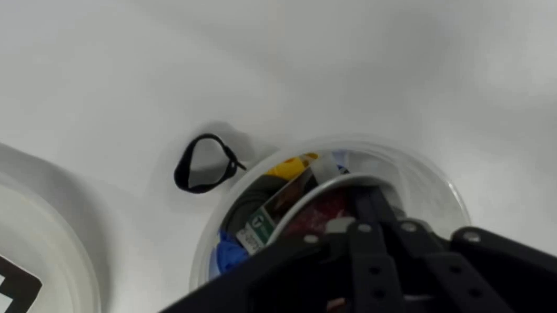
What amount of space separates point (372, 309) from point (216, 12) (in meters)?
0.164

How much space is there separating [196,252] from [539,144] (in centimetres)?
22.9

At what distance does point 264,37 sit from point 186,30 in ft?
0.128

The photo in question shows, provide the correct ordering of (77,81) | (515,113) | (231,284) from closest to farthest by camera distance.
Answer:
(231,284) < (77,81) < (515,113)

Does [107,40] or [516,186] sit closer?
[107,40]

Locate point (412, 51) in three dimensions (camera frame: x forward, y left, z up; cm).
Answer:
(22.1, -7.8, 6.1)

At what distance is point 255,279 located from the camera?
0.100 m

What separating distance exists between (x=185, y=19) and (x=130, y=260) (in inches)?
4.94

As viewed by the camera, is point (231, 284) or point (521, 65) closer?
point (231, 284)

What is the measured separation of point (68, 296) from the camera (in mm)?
183

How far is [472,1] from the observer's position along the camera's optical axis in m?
0.225

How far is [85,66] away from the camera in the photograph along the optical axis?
0.613 ft

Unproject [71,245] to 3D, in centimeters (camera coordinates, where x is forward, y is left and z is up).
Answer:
(18.0, 9.4, -4.1)

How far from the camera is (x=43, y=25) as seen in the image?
181 mm

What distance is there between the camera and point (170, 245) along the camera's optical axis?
0.676ft

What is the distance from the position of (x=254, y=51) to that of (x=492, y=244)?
143mm

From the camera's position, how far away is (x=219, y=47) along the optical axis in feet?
0.650

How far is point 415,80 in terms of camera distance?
224 millimetres

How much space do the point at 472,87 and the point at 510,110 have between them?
0.108 feet

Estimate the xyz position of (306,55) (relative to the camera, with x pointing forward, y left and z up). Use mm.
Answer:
(208, -15, 54)

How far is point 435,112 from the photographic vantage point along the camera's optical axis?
230 mm

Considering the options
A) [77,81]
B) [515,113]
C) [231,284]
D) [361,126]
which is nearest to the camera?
[231,284]

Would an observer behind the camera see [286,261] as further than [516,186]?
No
